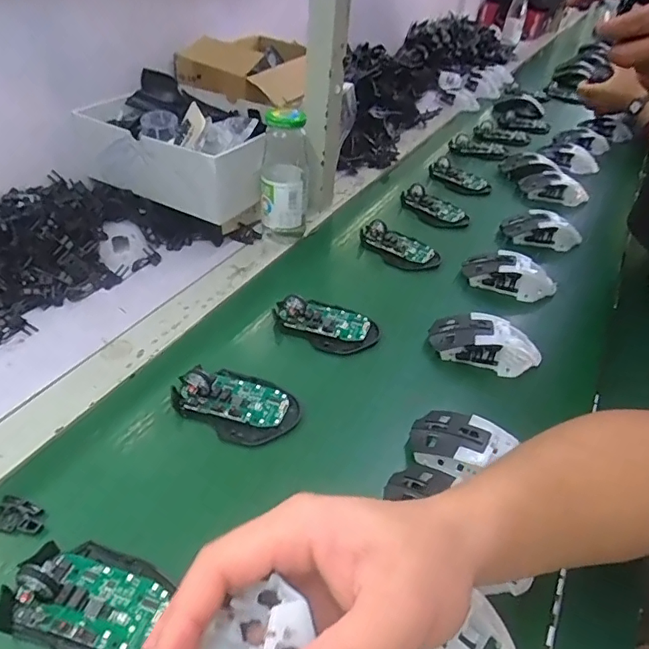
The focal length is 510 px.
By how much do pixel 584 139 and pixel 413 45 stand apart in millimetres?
639

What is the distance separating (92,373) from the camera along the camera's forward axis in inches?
19.75

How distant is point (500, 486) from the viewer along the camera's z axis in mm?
268

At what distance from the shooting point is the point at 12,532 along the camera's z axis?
1.232 ft

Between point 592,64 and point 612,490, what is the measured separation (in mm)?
1437

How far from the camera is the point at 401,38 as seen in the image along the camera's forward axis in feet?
4.70

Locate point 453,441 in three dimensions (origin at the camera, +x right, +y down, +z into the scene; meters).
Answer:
(0.107, 0.097, 0.425)

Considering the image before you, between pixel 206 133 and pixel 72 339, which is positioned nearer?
pixel 72 339

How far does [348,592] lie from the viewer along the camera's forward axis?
202 millimetres

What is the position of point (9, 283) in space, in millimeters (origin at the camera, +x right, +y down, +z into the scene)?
(-342, -45, 557)

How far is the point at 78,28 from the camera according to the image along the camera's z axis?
653 mm

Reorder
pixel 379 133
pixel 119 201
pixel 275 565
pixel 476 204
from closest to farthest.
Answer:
pixel 275 565 < pixel 119 201 < pixel 476 204 < pixel 379 133

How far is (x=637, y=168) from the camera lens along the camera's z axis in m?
1.02

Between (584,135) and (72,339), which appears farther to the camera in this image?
(584,135)

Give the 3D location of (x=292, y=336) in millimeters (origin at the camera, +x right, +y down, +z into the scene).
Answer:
(-35, 13, 559)

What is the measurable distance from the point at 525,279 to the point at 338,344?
0.26 m

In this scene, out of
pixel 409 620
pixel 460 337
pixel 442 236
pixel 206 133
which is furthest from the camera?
pixel 442 236

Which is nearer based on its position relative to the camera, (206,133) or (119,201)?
(206,133)

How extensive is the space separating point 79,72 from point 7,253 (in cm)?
27.2

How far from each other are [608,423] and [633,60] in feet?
1.19

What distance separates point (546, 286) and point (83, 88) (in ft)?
2.13

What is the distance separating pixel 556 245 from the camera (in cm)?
73.1

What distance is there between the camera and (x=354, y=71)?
3.557 ft
